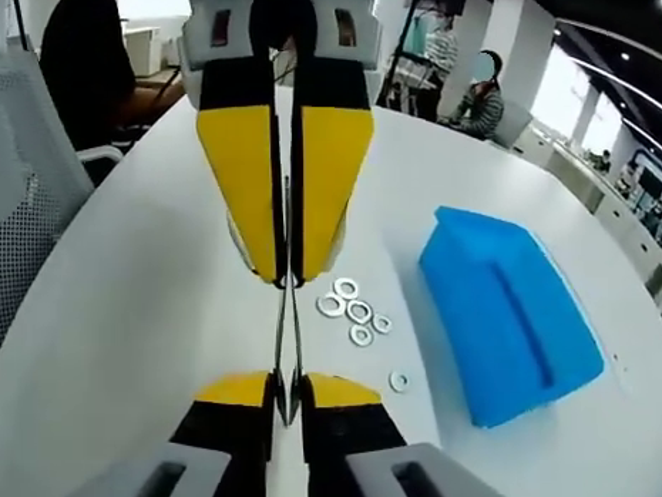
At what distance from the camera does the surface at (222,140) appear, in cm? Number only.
7.1
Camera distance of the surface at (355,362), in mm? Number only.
169
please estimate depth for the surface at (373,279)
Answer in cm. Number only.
22.5
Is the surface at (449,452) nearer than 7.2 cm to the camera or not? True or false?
False
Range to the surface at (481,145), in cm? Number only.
71.9
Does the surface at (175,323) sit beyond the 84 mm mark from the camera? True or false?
True
